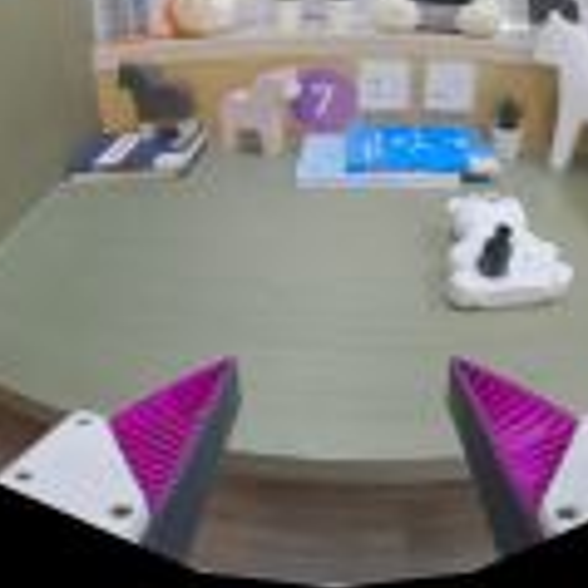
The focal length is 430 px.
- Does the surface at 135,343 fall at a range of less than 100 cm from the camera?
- yes
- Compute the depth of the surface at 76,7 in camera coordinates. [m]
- about 0.602 m
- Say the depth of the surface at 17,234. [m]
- about 0.563 m
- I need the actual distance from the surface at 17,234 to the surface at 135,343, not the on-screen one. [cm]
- about 34.1 cm
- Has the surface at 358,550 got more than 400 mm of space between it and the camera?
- yes
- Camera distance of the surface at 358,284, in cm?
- about 44.9 cm
